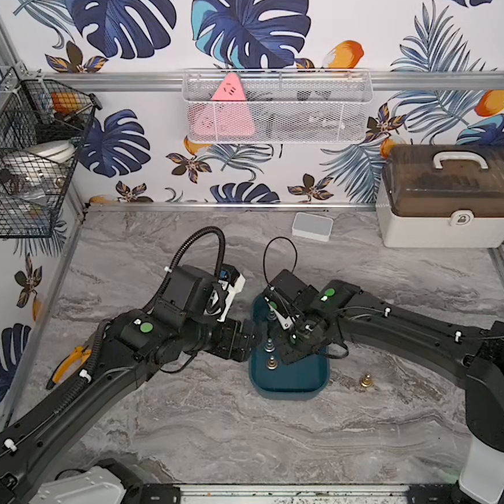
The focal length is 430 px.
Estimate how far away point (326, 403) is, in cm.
88.6
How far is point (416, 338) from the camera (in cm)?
53.0
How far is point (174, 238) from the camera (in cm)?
117.6
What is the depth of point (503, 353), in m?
0.516
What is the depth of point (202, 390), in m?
0.905
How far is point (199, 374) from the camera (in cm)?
92.7
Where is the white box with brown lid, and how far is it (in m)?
(421, 205), 1.043 m
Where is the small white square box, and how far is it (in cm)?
(314, 226), 117.4 cm
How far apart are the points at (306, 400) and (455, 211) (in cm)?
56.0
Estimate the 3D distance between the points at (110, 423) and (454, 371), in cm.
67.0
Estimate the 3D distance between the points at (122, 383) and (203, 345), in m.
0.173
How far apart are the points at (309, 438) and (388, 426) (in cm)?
16.3
